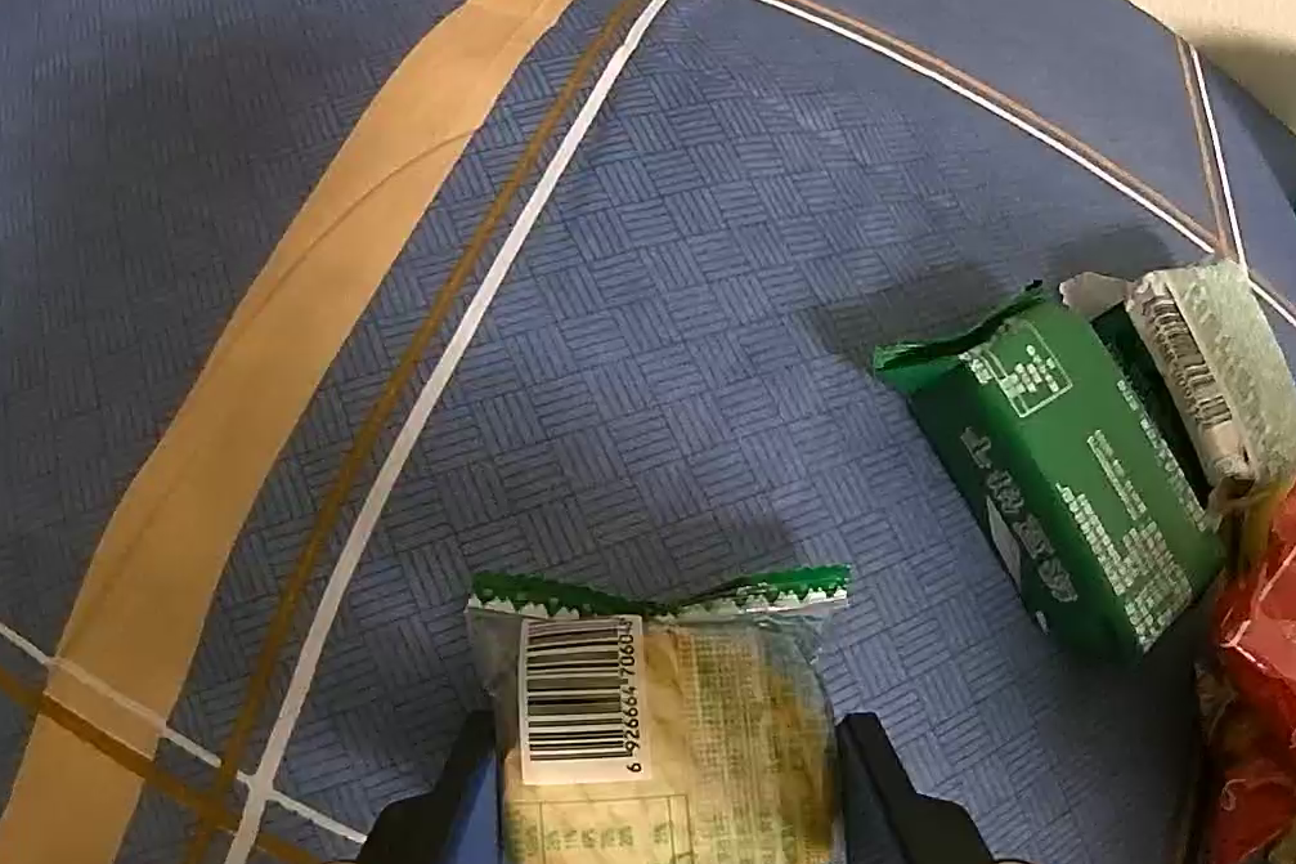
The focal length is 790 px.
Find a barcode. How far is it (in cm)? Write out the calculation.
Pixel: (579, 666)
Edges: (579, 619), (585, 781)
Apparent size = √((585 - 579)² + (781 - 619)²) = 162 px
True size ≈ 2.2 cm
Distance from the camera = focal length · true size / apparent size = 790 · 2.2 / 162 = 10.7 cm
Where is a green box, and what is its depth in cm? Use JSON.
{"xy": [1102, 532], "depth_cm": 13.1}
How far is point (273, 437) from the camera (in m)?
0.13
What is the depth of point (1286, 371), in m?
0.16
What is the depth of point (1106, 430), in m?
0.14
